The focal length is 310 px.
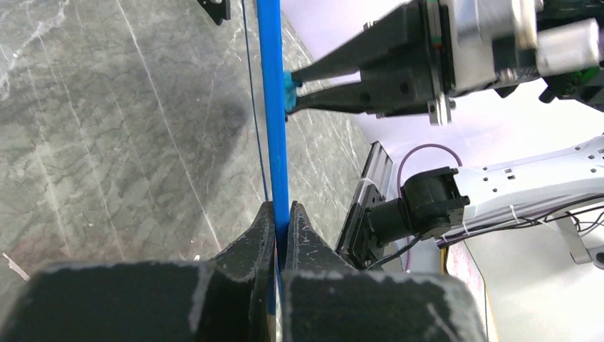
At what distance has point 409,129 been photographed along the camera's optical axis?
2.353 feet

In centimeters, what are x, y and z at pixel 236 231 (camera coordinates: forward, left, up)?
(29.9, 6.3, -5.7)

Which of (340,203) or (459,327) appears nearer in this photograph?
(459,327)

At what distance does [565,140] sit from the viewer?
0.61 m

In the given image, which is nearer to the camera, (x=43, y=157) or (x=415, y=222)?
(x=43, y=157)

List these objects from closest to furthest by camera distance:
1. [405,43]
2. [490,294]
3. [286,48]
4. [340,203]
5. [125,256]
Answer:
1. [405,43]
2. [125,256]
3. [340,203]
4. [286,48]
5. [490,294]

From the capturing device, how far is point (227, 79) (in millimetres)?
389

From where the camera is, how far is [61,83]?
228mm

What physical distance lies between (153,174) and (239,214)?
0.09 metres

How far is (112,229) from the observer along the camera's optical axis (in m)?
0.21

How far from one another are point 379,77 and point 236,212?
7.45 inches

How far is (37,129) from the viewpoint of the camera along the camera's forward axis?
0.20 m

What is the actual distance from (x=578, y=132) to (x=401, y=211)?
440mm

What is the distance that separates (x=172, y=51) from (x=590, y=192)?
0.53m

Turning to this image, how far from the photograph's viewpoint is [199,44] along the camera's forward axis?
375 millimetres

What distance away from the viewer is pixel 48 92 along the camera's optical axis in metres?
0.22

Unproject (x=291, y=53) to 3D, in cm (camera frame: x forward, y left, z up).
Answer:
(57.6, 1.8, 22.5)
